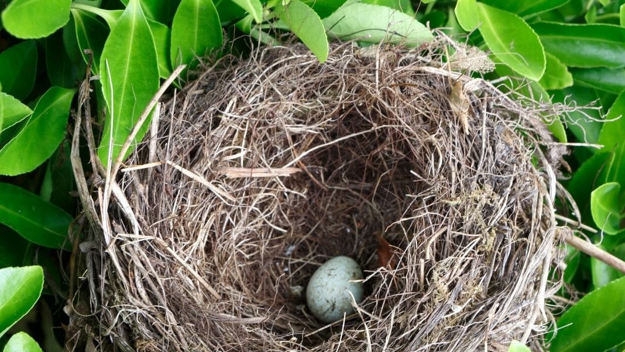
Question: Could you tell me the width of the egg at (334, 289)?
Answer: 0.023 m

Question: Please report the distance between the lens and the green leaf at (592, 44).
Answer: 0.385 m

